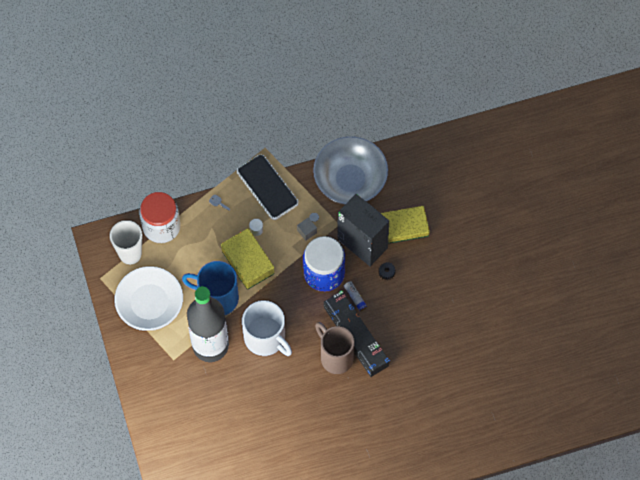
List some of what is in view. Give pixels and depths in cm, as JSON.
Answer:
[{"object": "cube", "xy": [307, 229], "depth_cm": 445.5}, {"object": "plate", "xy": [148, 298], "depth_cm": 442.7}]

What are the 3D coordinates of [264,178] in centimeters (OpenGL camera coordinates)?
(-11.9, 13.2, -452.5)

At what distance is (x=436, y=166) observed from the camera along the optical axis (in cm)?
454.3

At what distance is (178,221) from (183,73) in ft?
3.93

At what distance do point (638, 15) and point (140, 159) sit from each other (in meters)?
1.38

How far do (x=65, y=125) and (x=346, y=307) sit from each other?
141.5cm

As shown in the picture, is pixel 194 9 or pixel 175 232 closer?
pixel 175 232

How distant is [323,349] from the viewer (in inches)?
168.37

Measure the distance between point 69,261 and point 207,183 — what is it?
40.9 cm

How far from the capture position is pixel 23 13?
5.64 m

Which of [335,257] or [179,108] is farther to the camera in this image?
[179,108]

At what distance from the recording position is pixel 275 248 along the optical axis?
447.2cm

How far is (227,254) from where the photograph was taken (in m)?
4.43

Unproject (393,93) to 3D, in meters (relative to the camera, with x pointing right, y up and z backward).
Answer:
(0.193, 0.385, -5.545)

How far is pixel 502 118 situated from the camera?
458.5 cm

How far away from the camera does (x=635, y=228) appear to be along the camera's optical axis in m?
4.49

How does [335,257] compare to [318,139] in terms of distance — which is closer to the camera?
[335,257]

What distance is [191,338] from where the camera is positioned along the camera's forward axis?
4300 millimetres
